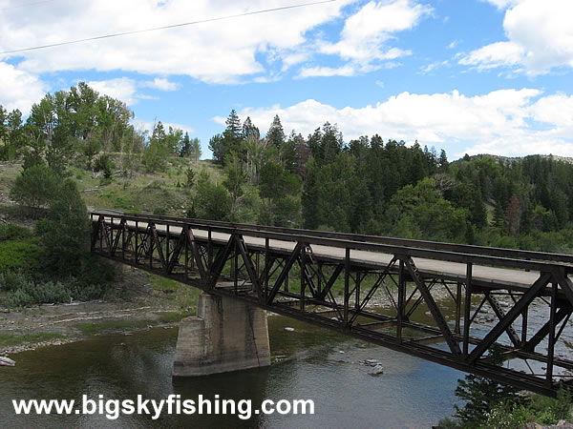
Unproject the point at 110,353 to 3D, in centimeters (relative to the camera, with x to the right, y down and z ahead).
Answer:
(-1078, 850, 3005)

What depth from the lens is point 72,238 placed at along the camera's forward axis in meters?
41.7

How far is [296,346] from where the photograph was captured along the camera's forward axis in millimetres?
31922

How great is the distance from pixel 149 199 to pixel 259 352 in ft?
155

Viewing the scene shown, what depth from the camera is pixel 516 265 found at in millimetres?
12070

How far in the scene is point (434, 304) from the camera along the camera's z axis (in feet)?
46.0

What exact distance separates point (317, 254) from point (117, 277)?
1208 inches

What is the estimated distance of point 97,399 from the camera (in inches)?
904

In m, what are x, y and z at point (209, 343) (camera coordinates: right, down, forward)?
(-4.23, 7.12, 27.03)

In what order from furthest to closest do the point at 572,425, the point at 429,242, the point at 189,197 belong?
the point at 189,197
the point at 429,242
the point at 572,425

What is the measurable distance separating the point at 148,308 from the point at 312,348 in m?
16.3

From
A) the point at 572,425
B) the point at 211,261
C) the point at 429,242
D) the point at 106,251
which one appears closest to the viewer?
the point at 572,425

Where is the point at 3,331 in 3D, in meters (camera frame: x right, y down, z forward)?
(-18.59, 7.68, 32.25)

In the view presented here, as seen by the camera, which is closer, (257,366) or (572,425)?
(572,425)

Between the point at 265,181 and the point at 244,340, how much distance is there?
45.4 meters

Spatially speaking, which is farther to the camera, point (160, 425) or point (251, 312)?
point (251, 312)

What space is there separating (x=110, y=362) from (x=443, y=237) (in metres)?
61.9

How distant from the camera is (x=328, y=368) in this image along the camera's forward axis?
2767cm

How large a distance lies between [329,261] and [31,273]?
32777 mm

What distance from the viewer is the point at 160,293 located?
146 feet

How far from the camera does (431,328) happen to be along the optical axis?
17266mm

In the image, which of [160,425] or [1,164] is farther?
[1,164]

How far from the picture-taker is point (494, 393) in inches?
640
